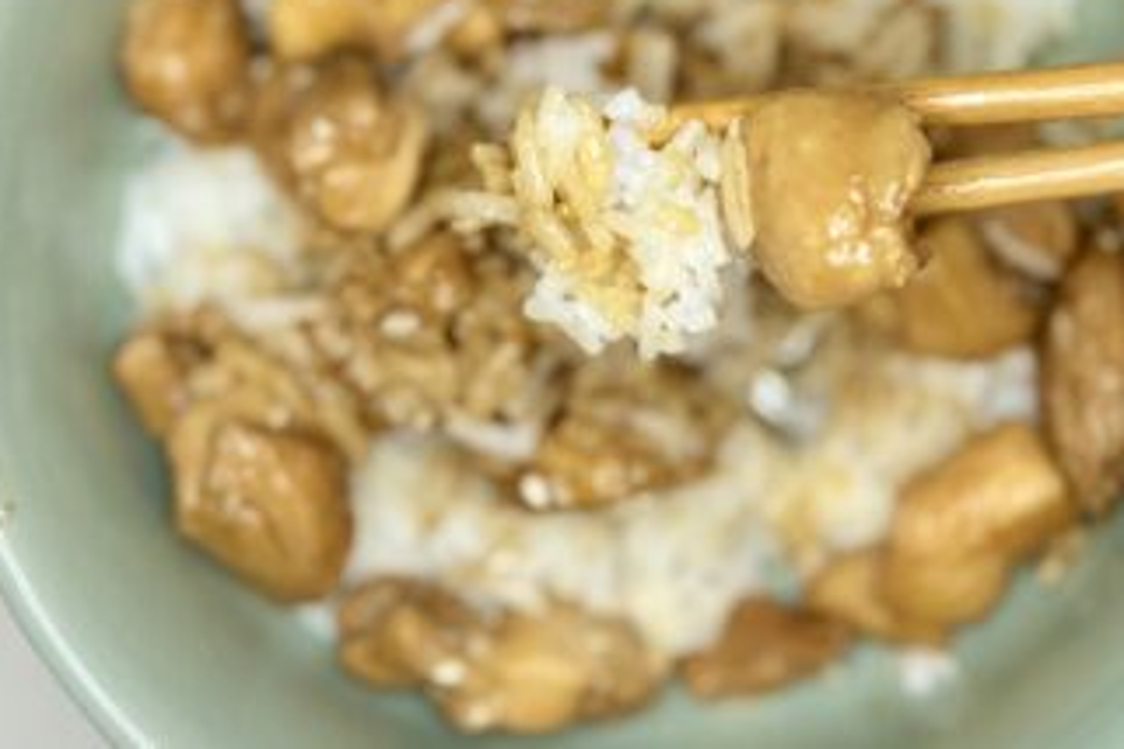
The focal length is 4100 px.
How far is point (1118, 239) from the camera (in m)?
0.455
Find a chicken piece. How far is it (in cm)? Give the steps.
Position in the image: (495, 656)
Edge pixels: (341, 628), (656, 687)
Span in the image = sqrt((656 - 341)**2 + (687 - 628)**2) = 320 px
True span ~ 3.5 cm
Depth = focal length * true span / span in the image = 4100 * 3.5 / 320 = 44.8 cm
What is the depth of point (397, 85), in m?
0.470
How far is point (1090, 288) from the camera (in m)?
0.445
